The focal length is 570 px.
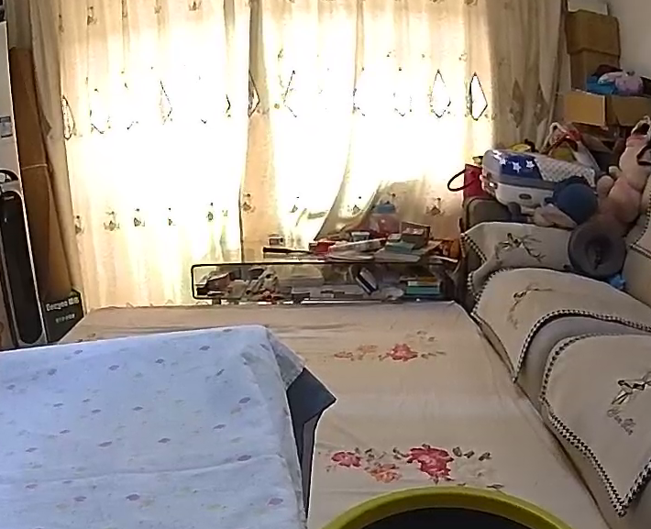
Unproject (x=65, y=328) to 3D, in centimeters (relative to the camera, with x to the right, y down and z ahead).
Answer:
(-135.3, 29.8, 272.0)

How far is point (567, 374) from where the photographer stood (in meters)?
1.33

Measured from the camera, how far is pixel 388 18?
2785mm

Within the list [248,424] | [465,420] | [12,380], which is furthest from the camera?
[465,420]

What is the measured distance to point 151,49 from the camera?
110.43 inches

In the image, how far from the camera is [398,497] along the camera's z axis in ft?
1.44

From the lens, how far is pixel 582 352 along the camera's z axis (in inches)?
52.82

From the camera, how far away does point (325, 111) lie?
2914 millimetres

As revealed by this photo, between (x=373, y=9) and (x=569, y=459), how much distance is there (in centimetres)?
236.6

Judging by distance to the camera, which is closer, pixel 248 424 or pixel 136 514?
pixel 136 514

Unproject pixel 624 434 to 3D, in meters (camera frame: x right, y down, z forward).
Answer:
(0.626, 0.304, 1.004)

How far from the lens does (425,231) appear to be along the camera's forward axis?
2881mm

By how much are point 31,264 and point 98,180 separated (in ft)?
2.19

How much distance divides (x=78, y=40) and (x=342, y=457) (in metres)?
2.65

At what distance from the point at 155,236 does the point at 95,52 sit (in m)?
1.11

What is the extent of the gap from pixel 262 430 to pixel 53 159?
2940 millimetres

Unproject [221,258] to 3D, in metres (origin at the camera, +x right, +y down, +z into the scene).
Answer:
(-0.561, -0.036, 3.046)

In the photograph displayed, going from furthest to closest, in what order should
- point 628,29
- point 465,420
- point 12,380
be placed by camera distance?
point 628,29 > point 465,420 > point 12,380

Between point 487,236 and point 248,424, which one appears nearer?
point 248,424

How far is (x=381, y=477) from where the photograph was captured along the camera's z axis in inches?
49.71

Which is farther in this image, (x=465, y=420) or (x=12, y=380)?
(x=465, y=420)

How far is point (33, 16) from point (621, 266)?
316.8 cm

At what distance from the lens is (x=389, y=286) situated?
2.70m
